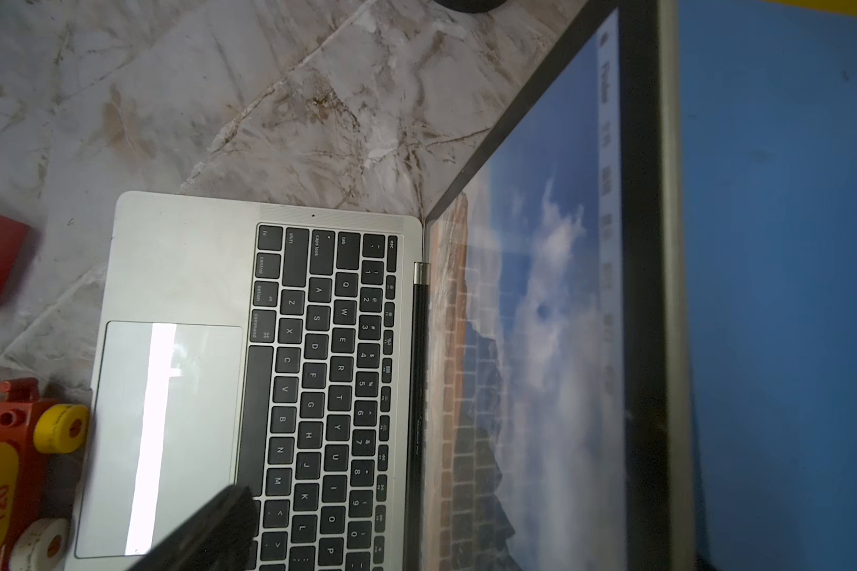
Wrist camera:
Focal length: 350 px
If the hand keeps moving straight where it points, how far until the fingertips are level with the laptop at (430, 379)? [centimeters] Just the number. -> 13.8
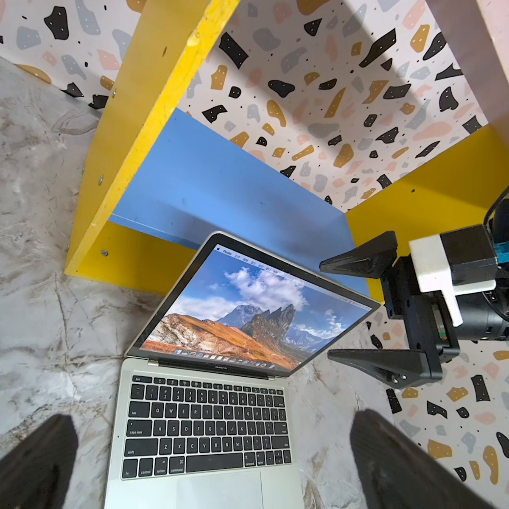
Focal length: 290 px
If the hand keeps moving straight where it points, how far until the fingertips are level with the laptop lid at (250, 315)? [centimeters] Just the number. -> 21.4
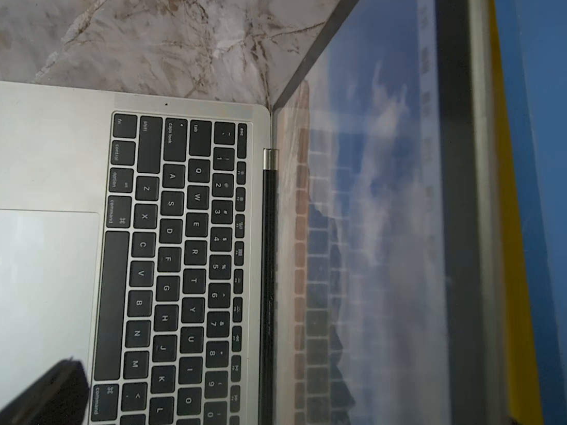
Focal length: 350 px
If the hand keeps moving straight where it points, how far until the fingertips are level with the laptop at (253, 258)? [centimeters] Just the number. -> 15.0
